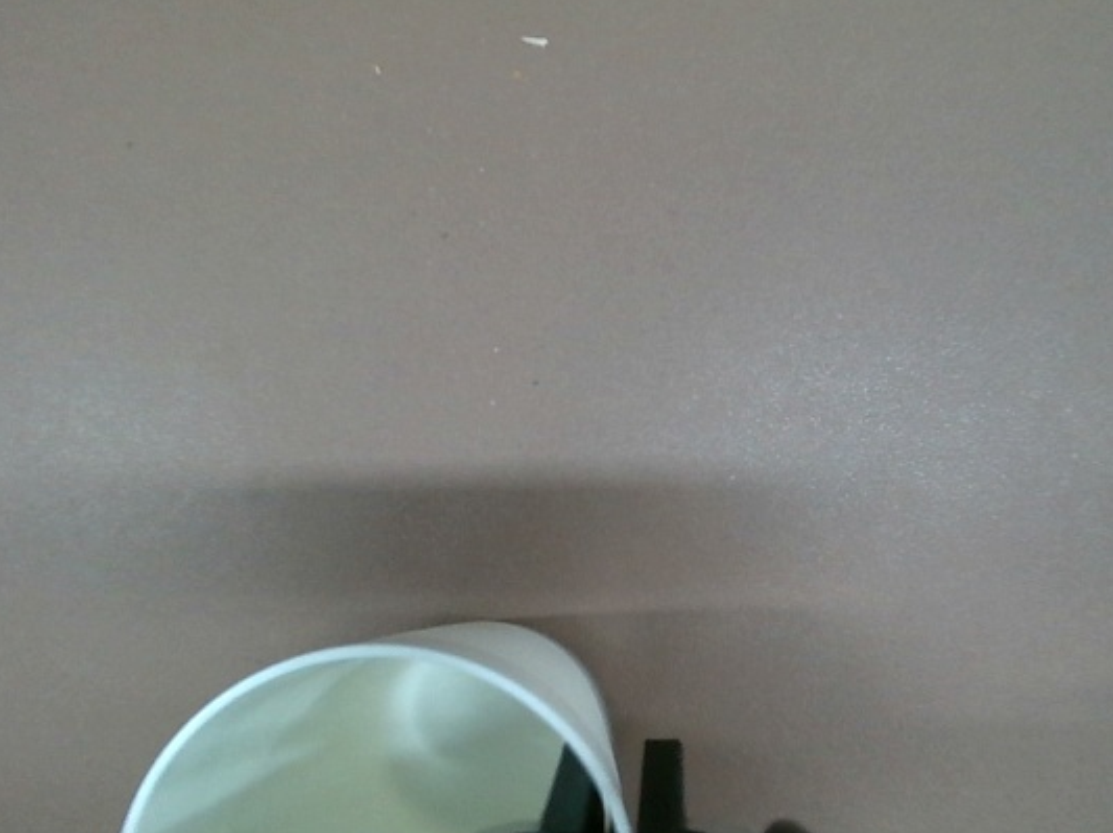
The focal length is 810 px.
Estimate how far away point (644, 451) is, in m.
0.196
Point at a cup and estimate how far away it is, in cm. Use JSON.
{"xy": [412, 744], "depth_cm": 20.0}
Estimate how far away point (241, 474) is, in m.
0.198
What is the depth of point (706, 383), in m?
0.195
